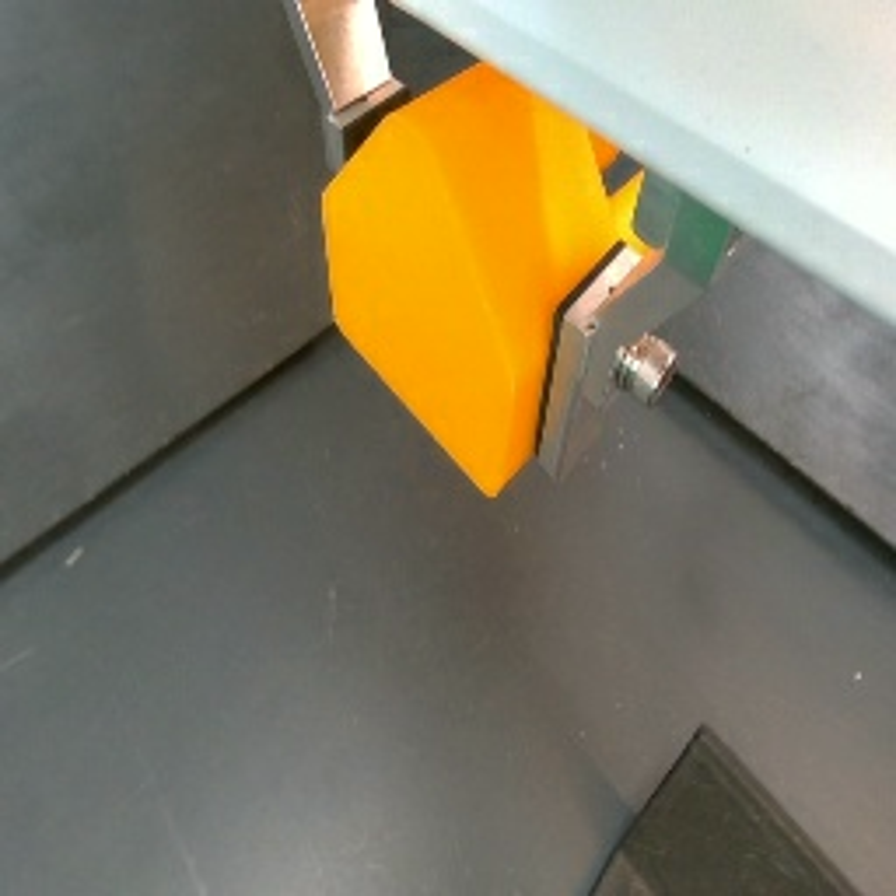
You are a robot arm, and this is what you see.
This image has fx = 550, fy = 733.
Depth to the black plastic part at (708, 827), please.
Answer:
Roughly 15.6 cm.
